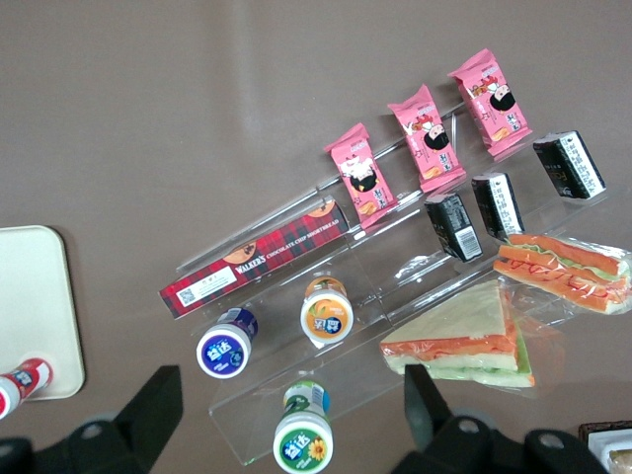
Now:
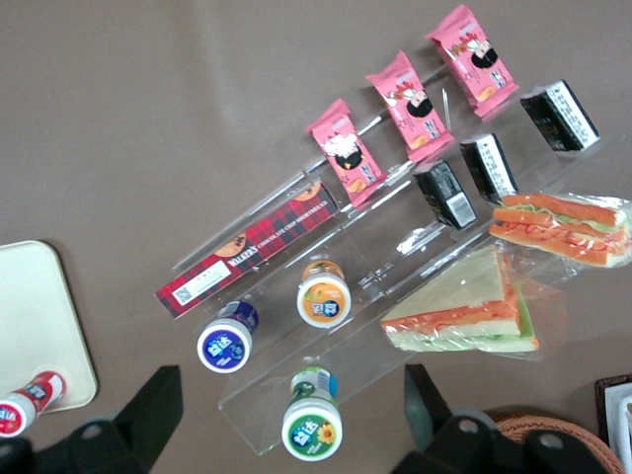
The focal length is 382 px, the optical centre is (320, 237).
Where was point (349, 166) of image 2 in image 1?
[362, 188]
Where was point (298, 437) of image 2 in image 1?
[289, 450]
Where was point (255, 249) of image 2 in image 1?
[263, 259]
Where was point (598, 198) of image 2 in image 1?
[602, 247]
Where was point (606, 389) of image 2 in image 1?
[590, 434]
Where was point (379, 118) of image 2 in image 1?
[396, 145]
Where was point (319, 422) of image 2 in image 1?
[311, 436]
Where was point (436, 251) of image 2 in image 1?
[440, 280]
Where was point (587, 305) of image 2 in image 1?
[577, 349]
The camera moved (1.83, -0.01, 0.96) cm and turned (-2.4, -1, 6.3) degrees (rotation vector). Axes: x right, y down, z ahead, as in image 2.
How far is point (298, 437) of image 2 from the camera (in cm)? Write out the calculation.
In image 1: (289, 450)
Lens distortion: small
Corrected for the turn = (289, 450) rotated by (2.4, 1, -6.3) degrees = (318, 431)
Disparity in x = 318 - 298 = 20 px
Pixels from centre = 318 - 320 = -2 px
Depth = (focal length * move right - pixels from centre * move ahead) / disparity = (382 * 1.83 - (-2) * 0.96) / 20 = (699.06 - (-1.92)) / 20 = 700.98 / 20 = 35.0 cm
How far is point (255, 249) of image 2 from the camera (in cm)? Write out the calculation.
In image 1: (263, 259)
Lens distortion: small
Corrected for the turn = (263, 259) rotated by (2.4, 1, -6.3) degrees = (272, 249)
Disparity in x = 272 - 255 = 17 px
Pixels from centre = 272 - 320 = -48 px
Depth = (focal length * move right - pixels from centre * move ahead) / disparity = (382 * 1.83 - (-48) * 0.96) / 17 = (699.06 - (-46.08)) / 17 = 745.14 / 17 = 43.8 cm
